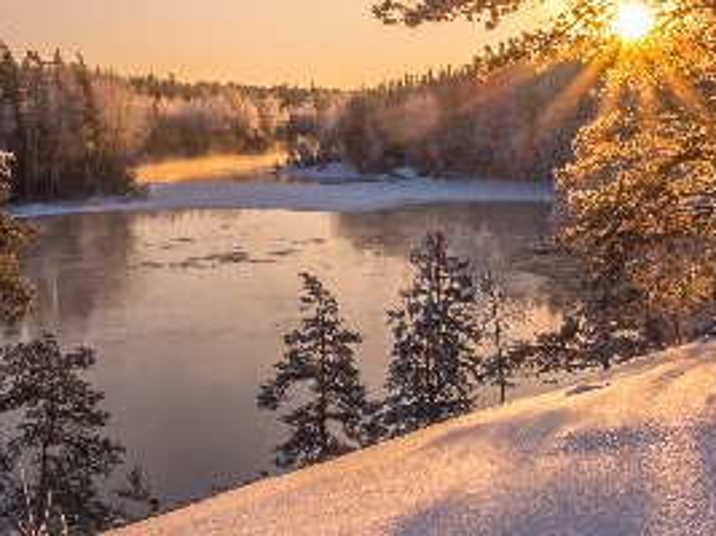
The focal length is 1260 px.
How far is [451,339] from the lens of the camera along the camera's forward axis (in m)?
33.7

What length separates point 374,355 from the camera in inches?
1671

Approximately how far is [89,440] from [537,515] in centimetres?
1938

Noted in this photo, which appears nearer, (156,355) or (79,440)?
(79,440)

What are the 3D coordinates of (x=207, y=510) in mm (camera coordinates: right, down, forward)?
(-1310, 2117, 11009)

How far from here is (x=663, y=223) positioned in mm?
17632

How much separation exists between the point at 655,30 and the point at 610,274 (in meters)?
5.27

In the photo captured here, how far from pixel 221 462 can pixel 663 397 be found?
69.0 feet

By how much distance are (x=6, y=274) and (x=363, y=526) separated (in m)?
13.2

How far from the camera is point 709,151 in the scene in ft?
51.3

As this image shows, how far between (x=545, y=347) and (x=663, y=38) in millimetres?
23757

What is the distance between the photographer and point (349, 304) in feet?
171

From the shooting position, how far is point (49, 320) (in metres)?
49.6

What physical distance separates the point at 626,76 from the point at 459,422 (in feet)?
15.8

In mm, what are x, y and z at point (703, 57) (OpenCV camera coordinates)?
(3999, -2433, 14623)

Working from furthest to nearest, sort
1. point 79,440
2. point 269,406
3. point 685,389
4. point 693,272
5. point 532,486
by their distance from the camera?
point 269,406 > point 79,440 > point 693,272 > point 685,389 > point 532,486

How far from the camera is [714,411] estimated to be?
10297 millimetres

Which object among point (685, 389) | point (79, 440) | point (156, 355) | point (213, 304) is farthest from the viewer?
point (213, 304)

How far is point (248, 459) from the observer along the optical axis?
31.3 m

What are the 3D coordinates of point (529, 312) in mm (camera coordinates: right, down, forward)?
(6690, 1727, 49286)

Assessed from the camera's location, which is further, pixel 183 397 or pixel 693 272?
pixel 183 397

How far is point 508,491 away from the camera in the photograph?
885cm

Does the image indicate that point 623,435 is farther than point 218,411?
No
